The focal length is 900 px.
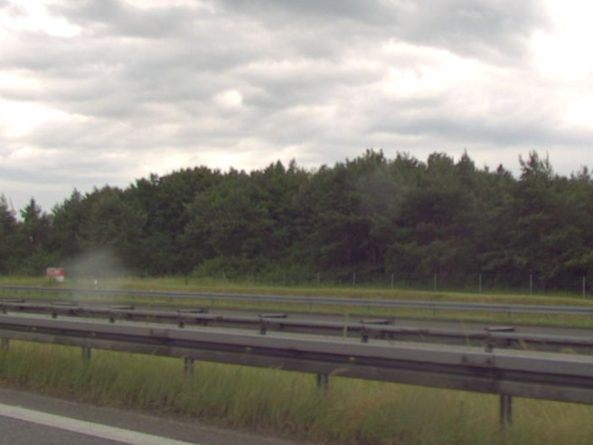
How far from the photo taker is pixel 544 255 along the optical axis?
54257 mm

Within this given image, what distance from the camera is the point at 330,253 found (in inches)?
2636

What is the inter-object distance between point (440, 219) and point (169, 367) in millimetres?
50747

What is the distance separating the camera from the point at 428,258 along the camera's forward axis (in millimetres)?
57678

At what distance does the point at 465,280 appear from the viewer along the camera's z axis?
60.9 metres

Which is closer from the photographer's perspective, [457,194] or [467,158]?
[457,194]

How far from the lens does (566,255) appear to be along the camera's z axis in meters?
53.3

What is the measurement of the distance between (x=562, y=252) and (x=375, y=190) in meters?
17.0

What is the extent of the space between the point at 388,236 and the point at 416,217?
7.72 feet

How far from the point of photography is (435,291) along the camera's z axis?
58.2 meters

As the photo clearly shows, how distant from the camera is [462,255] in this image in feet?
191

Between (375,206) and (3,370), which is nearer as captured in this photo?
(3,370)

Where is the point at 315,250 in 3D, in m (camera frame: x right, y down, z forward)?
(1.80, 2.44, 78.31)

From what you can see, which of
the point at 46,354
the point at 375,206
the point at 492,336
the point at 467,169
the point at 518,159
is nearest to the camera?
the point at 492,336

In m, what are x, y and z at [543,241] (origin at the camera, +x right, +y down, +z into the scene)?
(15.10, 1.11, 54.23)

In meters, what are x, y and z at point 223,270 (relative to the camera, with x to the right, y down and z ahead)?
(-6.20, 4.08, 78.37)

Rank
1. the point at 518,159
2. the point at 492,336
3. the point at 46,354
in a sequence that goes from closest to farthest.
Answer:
1. the point at 492,336
2. the point at 46,354
3. the point at 518,159

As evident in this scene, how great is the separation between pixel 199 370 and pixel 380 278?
55579 mm

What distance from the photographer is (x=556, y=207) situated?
55429 mm

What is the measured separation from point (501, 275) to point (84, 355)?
163ft

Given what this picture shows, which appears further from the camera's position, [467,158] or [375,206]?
[467,158]

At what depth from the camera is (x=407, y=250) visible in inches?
2288

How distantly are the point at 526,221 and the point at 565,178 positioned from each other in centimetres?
2252
